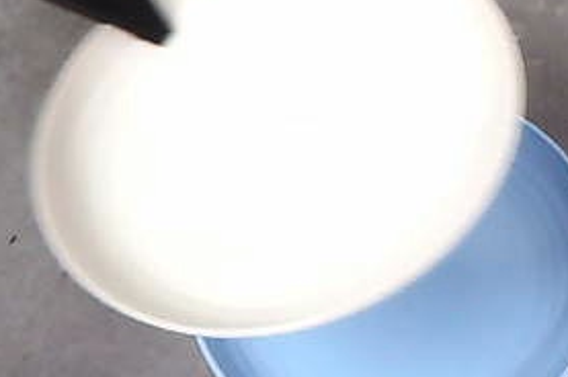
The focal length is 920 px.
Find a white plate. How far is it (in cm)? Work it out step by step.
Pixel: (259, 175)
Opposite edges: (50, 246), (505, 19)
Size in the image = √((505 − 50)² + (246 − 19)²) = 508 px
Physical size ≈ 20.1 cm
Distance from the camera = focal length × physical size / size in the image = 920 × 20.1 / 508 = 36.4 cm
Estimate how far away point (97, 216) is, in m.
0.388
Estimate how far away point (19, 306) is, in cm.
49.8
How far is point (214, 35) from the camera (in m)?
0.413
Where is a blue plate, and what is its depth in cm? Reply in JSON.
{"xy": [437, 369], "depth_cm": 42.9}
